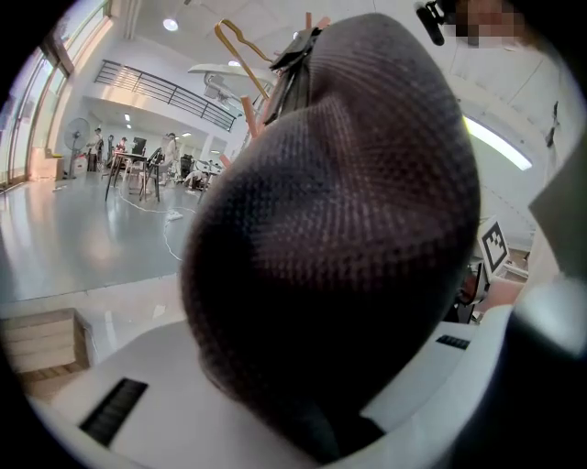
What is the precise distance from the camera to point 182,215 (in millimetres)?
1741
